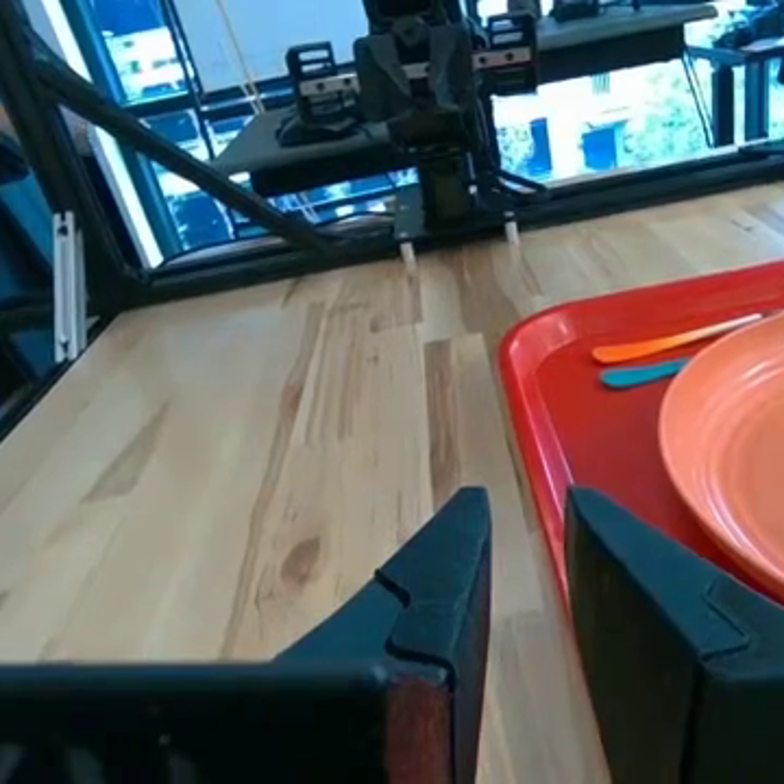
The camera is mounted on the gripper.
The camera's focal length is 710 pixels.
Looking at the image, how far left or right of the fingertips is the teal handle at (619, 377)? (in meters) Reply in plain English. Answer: 0.083 meters right.
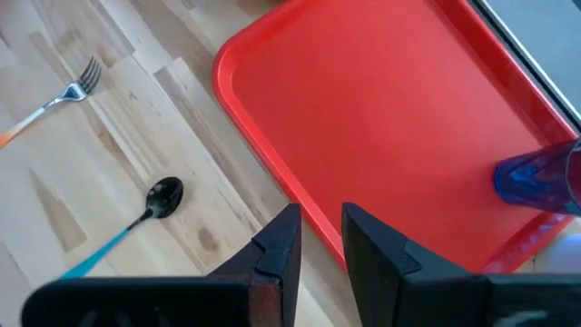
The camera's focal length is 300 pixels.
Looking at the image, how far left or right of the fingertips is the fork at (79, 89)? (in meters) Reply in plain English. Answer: 0.296 meters left.
